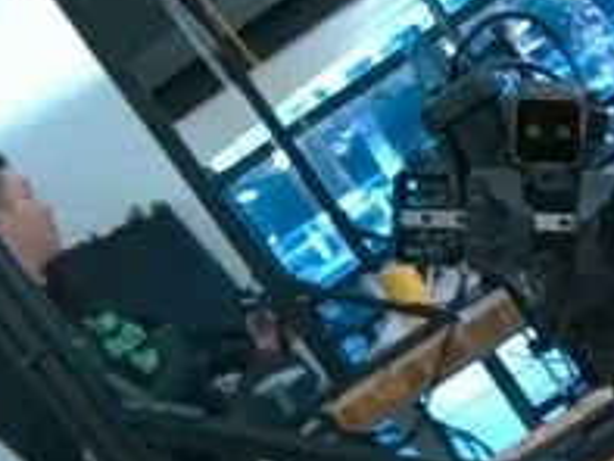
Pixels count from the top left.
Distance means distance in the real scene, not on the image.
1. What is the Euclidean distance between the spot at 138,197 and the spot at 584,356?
Approx. 440.8 cm
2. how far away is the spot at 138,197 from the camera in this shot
Approx. 505.1 cm
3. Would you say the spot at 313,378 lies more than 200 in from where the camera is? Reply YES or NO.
NO
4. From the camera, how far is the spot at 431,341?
Approx. 184.8 cm
